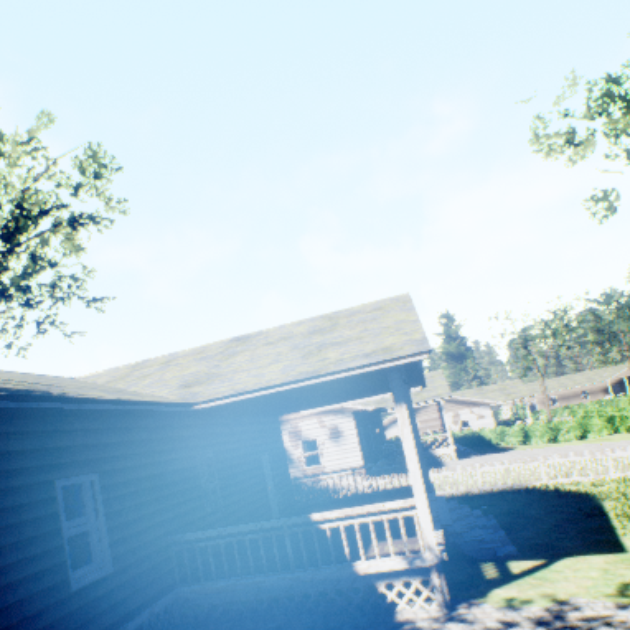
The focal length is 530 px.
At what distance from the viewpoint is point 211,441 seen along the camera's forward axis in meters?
13.1

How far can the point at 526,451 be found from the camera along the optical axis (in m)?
37.3

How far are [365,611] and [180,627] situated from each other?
3.47 meters

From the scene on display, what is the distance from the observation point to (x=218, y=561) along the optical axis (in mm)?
11532

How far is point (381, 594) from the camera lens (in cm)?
995

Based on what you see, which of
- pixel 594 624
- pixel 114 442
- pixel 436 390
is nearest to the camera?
pixel 594 624

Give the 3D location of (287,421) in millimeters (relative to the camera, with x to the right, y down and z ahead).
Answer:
(-1561, 5979, 28165)

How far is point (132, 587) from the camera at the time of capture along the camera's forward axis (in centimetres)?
813

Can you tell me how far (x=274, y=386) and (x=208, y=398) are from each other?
4.21ft

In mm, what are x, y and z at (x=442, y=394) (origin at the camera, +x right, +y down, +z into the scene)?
(8591, 5774, 36429)

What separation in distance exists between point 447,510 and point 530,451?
27.0m

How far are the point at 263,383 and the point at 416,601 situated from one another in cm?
480

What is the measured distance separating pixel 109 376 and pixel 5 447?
8.55 m

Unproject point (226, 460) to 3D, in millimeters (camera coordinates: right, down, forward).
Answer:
(-2412, 4014, 13680)

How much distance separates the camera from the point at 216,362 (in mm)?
12590

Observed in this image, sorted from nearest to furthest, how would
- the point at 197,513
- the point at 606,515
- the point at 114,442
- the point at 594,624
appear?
the point at 594,624
the point at 114,442
the point at 197,513
the point at 606,515

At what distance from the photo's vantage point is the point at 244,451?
15265 millimetres

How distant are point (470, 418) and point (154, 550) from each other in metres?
46.0

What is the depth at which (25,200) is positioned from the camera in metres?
26.8

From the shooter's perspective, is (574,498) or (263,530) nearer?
(263,530)

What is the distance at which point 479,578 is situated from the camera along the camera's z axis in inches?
394

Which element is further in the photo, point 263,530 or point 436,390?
point 436,390
